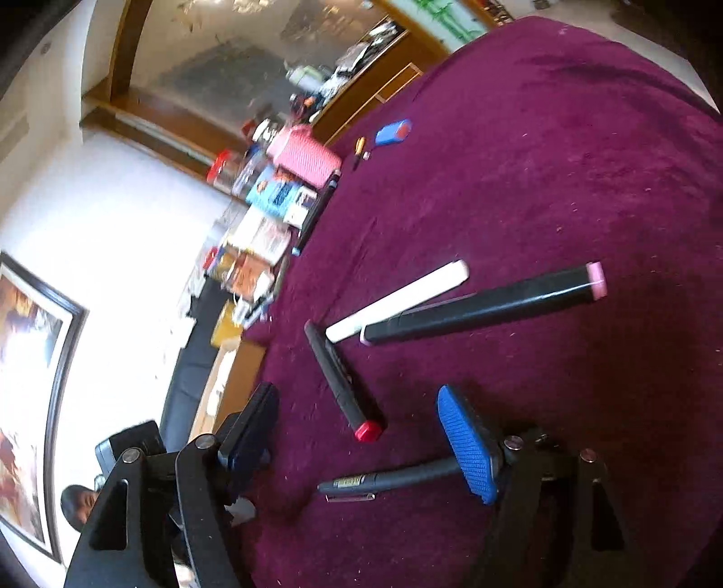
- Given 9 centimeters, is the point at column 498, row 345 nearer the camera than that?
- Nope
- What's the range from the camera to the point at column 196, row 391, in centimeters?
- 122.2 centimeters
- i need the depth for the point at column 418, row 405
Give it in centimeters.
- 13.9 centimeters
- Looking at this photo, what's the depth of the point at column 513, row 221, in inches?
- 5.4 inches
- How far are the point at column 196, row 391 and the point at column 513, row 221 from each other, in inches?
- 58.9 inches
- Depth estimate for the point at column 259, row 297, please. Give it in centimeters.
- 48.8 centimeters
